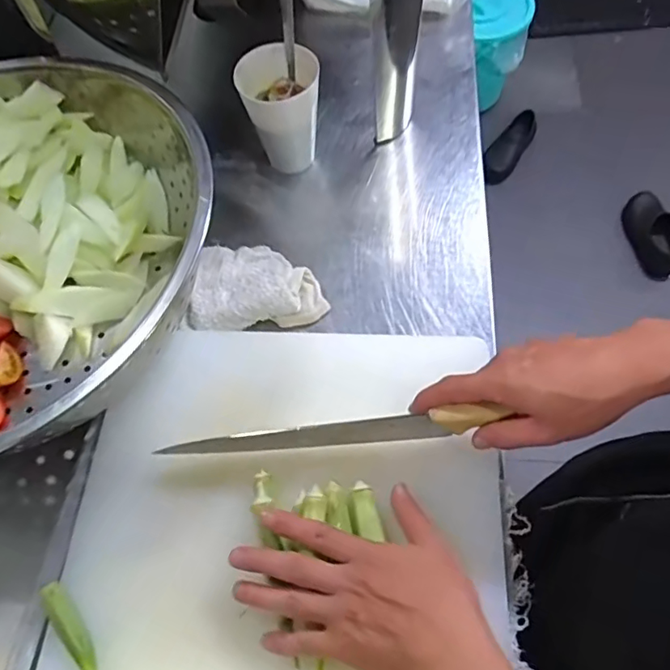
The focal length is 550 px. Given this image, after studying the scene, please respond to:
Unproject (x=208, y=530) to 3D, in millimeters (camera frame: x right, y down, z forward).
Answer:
(-103, 160, 446)

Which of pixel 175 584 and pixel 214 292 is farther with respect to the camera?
pixel 214 292

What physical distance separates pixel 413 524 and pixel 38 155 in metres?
0.490

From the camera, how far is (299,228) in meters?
0.611

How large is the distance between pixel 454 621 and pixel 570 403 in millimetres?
158

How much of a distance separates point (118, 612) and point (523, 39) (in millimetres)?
1792

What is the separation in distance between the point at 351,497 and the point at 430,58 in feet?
1.799

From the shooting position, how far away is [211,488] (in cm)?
45.8

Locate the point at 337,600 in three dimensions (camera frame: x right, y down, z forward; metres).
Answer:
(0.001, 0.179, 0.369)

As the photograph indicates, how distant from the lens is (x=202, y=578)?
0.424 m

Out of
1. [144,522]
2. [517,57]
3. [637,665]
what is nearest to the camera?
[637,665]

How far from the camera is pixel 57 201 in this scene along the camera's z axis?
0.528 meters

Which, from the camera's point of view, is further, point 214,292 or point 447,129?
point 447,129

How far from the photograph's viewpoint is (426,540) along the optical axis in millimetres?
392

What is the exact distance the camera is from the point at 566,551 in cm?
42.7

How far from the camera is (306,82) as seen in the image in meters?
0.601

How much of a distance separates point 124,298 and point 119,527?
223 mm

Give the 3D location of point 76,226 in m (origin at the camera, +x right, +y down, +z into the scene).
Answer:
(-0.249, -0.105, 0.527)

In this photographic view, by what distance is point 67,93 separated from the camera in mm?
574

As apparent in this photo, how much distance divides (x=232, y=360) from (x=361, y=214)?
229mm

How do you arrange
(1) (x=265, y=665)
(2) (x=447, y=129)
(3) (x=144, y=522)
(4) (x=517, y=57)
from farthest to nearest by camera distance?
(4) (x=517, y=57) → (2) (x=447, y=129) → (3) (x=144, y=522) → (1) (x=265, y=665)

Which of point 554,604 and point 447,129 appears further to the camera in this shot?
point 447,129

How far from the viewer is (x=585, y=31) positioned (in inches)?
82.60
